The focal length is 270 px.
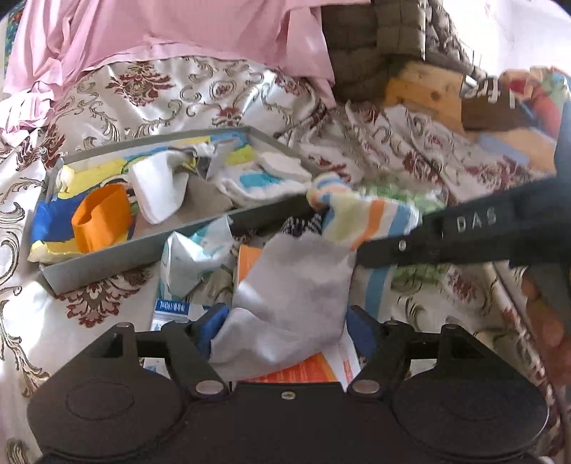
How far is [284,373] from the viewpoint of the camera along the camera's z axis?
0.13m

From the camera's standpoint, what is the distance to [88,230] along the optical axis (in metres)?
0.18

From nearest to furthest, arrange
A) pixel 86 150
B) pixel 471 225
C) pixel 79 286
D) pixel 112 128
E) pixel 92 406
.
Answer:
pixel 92 406
pixel 471 225
pixel 79 286
pixel 86 150
pixel 112 128

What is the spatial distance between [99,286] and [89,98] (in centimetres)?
47.8

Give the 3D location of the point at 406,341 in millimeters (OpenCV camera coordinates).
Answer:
(41, 33, 84)

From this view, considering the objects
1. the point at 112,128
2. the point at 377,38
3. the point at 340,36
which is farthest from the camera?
the point at 340,36

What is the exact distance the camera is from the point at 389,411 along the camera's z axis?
0.164 ft

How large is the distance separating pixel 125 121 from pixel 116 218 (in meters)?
0.28

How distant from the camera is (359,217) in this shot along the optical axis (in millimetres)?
206

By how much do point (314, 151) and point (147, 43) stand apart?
582mm

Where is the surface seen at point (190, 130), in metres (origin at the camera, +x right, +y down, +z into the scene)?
(-0.179, -0.213, 0.430)

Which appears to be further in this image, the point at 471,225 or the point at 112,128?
the point at 112,128

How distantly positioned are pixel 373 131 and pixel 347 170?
19.3cm

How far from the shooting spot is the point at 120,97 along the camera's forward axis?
15.74 inches

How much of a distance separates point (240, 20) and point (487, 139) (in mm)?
861

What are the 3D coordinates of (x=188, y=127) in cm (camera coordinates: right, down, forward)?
(-18.5, -21.9, 43.2)

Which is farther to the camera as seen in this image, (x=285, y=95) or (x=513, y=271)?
(x=285, y=95)

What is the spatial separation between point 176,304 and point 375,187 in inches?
10.17

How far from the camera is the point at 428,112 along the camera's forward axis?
55.0 centimetres

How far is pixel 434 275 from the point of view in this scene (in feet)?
0.87

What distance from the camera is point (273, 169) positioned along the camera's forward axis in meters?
0.30

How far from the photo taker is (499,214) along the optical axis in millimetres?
85
